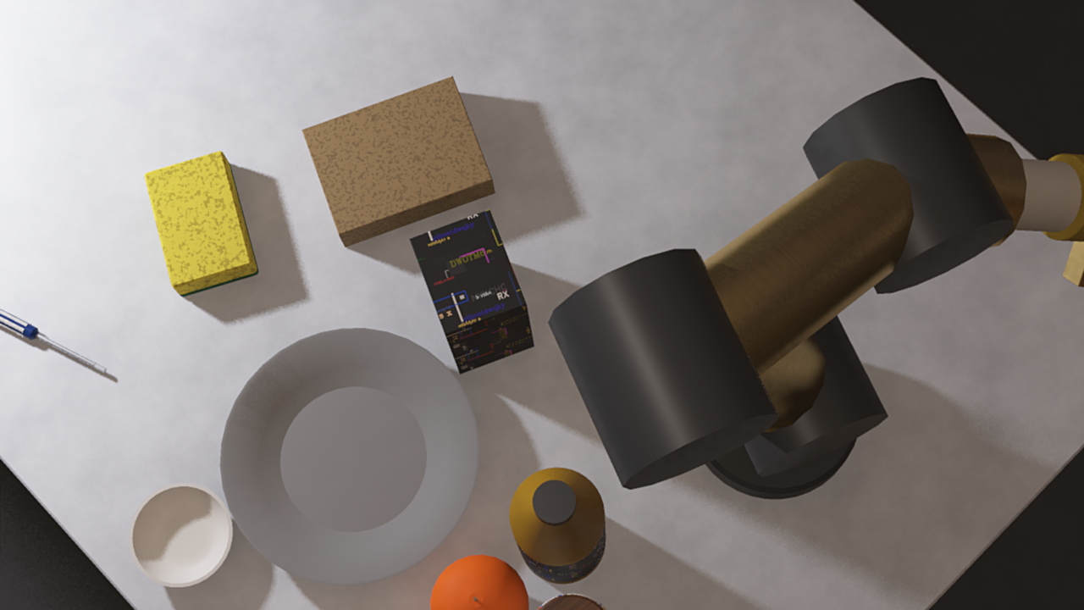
Query: How long is the sponge at (201, 224) please, in m?
Result: 0.11
Query: Give your best guess for how wide the box at (474, 291) is. Give it in m.
Result: 0.06
Query: Which one is farther, camera-wise: the bottle at (559, 524) or the sponge at (201, 224)?
Result: sponge
Query: how wide the bowl at (180, 535) is, in m?
Result: 0.08
Query: How wide is the sponge at (201, 224) where the fingers would close on it, in m?
Result: 0.07
